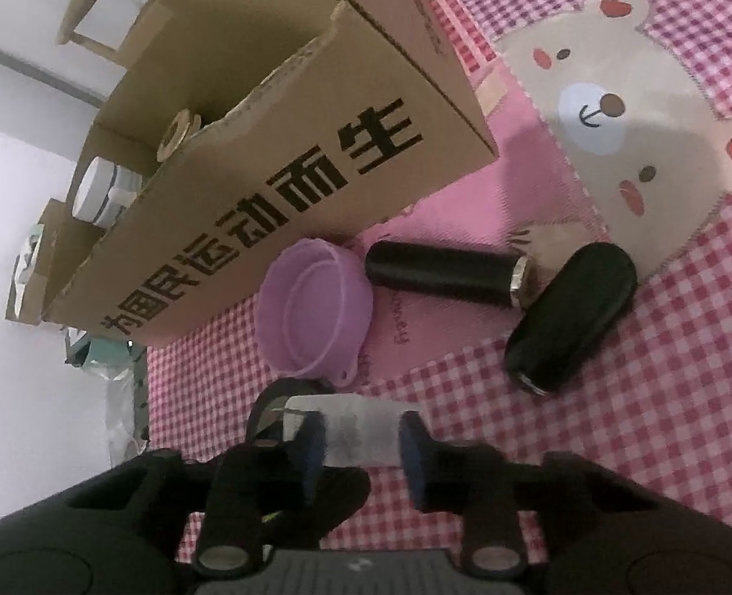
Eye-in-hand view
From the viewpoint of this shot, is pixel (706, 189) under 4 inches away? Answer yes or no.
No

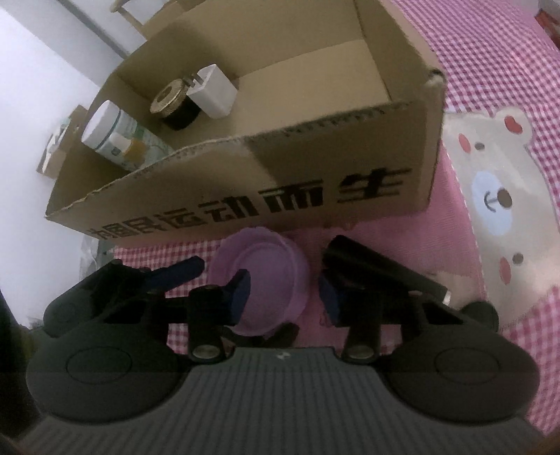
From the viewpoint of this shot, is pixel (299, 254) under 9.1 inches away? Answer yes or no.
Yes

